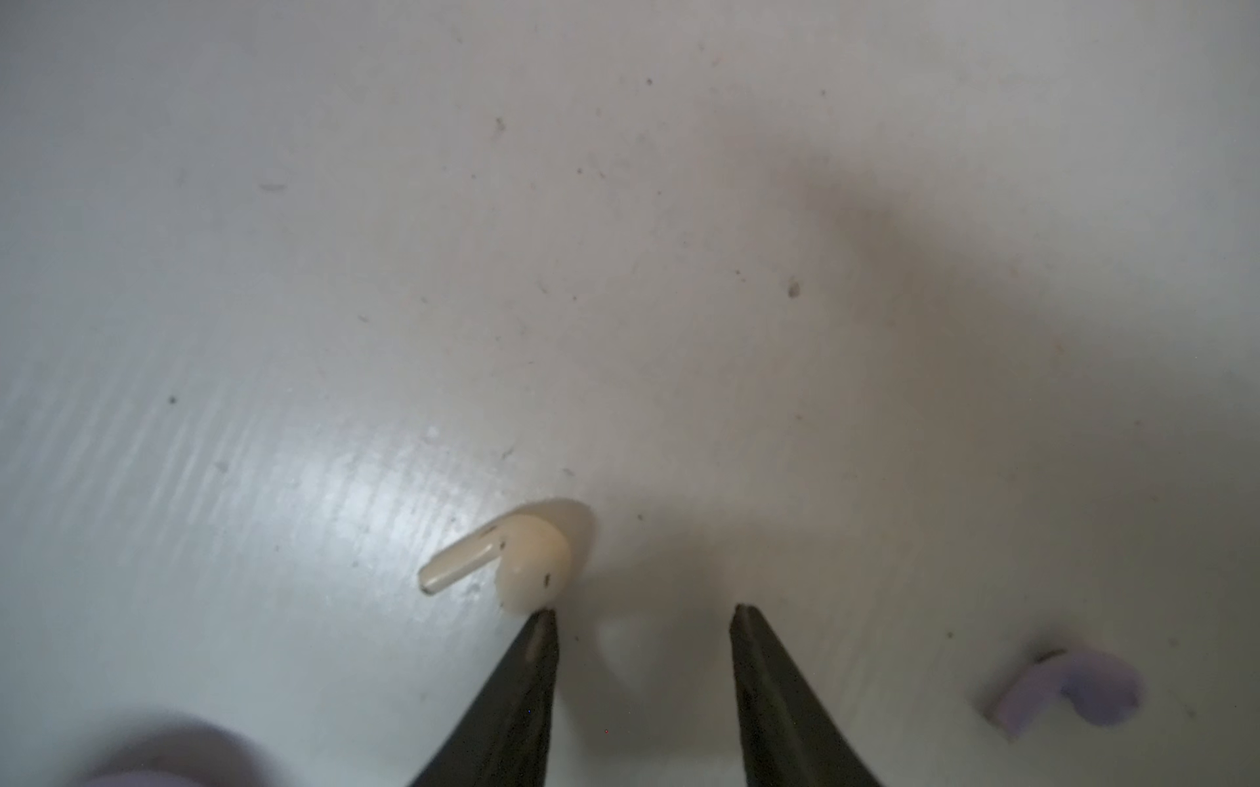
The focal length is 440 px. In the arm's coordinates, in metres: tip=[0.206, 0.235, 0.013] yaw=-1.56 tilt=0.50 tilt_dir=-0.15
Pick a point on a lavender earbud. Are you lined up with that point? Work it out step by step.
Lavender earbud: pixel (1083, 687)
Going straight down, the gripper lands at: (639, 620)
Offset right in the picture: about 0.104 m
Offset up in the picture: about -0.017 m
Picture right, in the arm's axes = (cos(yaw), sin(yaw)) = (cos(-1.56), sin(-1.56)) = (0.011, -1.000)
Picture up, in the arm's axes = (-sin(yaw), cos(yaw)) = (1.000, 0.011)
Move = offset right * picture right + offset up * picture up = 0.104 * (0.011, -1.000) + (-0.017) * (1.000, 0.011) = (-0.016, -0.104) m
Target = tip + move = (0.206, 0.235) + (-0.016, -0.104) = (0.190, 0.131) m
Distance to move = sqrt((-0.016)^2 + (-0.104)^2) = 0.105 m
Lined up (within 0.02 m)? 0.105 >= 0.02, so no
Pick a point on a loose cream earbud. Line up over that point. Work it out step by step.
Loose cream earbud: pixel (525, 551)
Going straight down, the gripper lands at: (639, 620)
Offset right in the picture: about -0.024 m
Offset up in the picture: about 0.016 m
Picture right, in the arm's axes = (cos(yaw), sin(yaw)) = (cos(-1.56), sin(-1.56)) = (0.011, -1.000)
Picture up, in the arm's axes = (-sin(yaw), cos(yaw)) = (1.000, 0.011)
Move = offset right * picture right + offset up * picture up = -0.024 * (0.011, -1.000) + 0.016 * (1.000, 0.011) = (0.016, 0.024) m
Target = tip + move = (0.206, 0.235) + (0.016, 0.024) = (0.222, 0.259) m
Distance to move = sqrt(0.016^2 + 0.024^2) = 0.029 m
Lined up already (within 0.02 m)? 0.029 >= 0.02, so no
